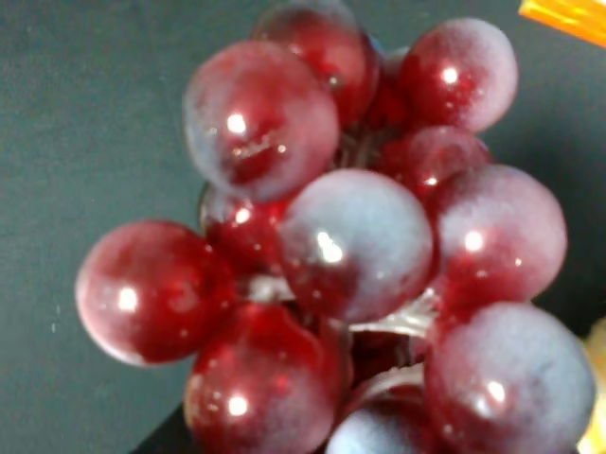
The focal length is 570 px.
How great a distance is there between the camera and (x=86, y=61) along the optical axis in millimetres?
339

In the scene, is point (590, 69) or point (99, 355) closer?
point (590, 69)

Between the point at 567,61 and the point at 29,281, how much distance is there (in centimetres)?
33.4

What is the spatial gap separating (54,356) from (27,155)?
0.12 metres

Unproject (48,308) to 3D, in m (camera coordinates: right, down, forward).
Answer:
(-0.155, 0.052, 0.355)

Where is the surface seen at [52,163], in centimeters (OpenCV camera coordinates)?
(-14.9, -3.6, 34.7)

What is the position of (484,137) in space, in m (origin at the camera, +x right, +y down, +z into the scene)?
(0.100, -0.047, 0.317)

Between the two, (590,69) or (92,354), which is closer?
(590,69)

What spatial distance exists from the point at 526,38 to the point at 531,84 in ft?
0.08

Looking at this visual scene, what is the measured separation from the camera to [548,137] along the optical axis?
0.31m

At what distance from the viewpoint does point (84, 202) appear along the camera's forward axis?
0.35 m

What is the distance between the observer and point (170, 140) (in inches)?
13.29

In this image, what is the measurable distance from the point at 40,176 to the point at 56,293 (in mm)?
72

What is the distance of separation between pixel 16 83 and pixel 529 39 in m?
0.29

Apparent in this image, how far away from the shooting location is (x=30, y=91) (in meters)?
0.34

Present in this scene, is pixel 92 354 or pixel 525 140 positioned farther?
pixel 92 354

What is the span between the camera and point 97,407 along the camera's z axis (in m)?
0.36

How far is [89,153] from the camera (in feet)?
1.13

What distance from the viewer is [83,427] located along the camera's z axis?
36.0 centimetres

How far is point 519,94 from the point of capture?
0.31m

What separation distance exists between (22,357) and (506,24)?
1.128 ft
